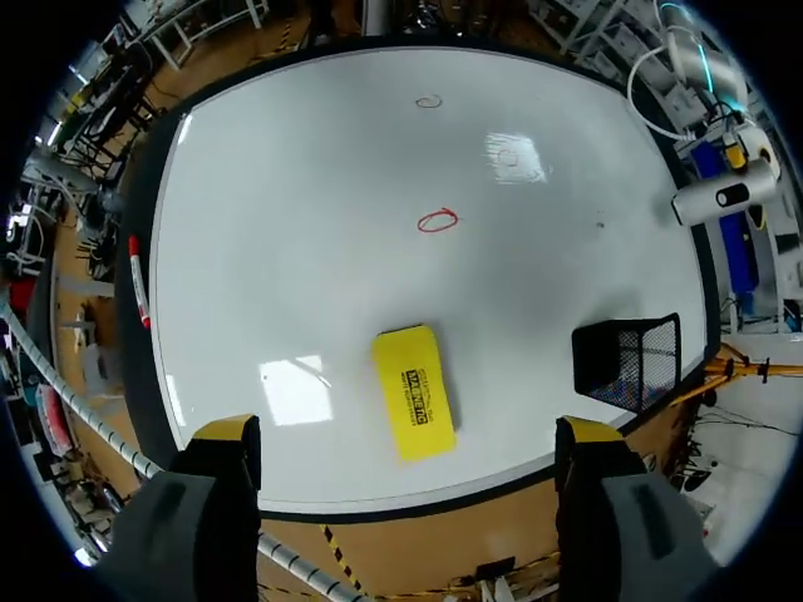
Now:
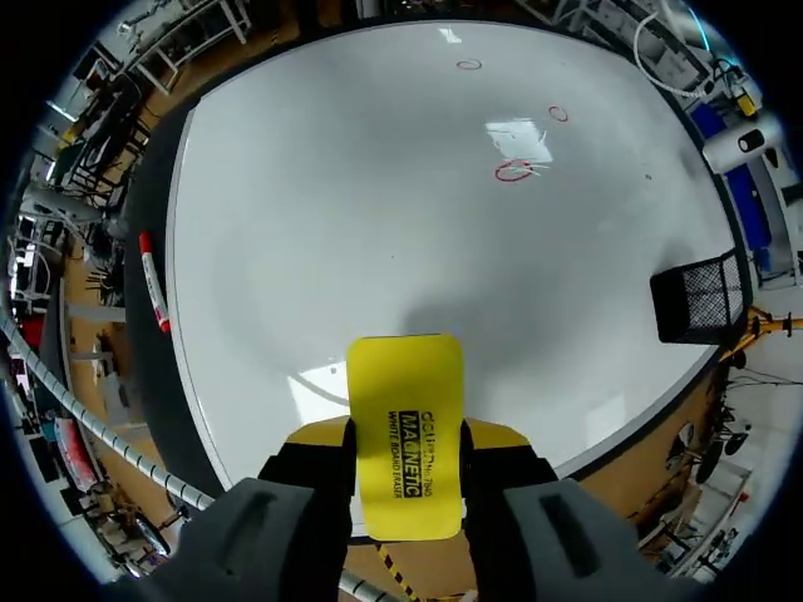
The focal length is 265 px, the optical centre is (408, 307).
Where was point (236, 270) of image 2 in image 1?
[202, 287]
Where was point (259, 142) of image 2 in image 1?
[228, 172]
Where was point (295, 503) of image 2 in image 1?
on the gripper
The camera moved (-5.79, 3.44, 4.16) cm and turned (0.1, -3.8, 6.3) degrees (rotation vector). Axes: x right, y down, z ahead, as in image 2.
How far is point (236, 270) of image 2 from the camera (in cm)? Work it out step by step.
Match in image 1: (202, 287)
Lens distortion: too large to triangulate
Depth by eye ~ 18.9 cm
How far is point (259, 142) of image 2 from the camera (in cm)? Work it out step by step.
Match in image 1: (228, 172)
Lens distortion: too large to triangulate
Depth by eye ~ 19.9 cm
